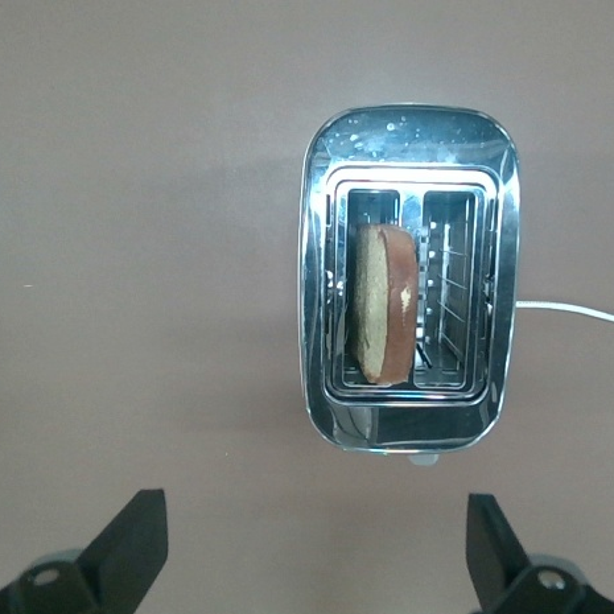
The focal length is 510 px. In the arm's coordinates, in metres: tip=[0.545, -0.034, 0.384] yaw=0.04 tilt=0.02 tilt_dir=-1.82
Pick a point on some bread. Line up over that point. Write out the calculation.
Bread: at (386, 254)
Spot straight below the gripper: (340, 361)
Offset right in the image ≈ 0.030 m
Offset up in the image ≈ 0.077 m
Image right, in the arm's axes = (cos(yaw), sin(yaw)) = (cos(0.04), sin(0.04)) = (0.999, 0.040)
Image up, in the arm's axes = (-sin(yaw), cos(yaw)) = (-0.040, 0.999)
Move = offset right × image right + offset up × image up = 0.030 × (0.999, 0.040) + 0.077 × (-0.040, 0.999) = (0.027, 0.078) m
New position = tip + move = (0.545, -0.034) + (0.027, 0.078) = (0.572, 0.044) m
Distance to move = √(0.027² + 0.078²) = 0.083 m
Lined up before moving (within 0.02 m)? 0.083 ≥ 0.02, so no
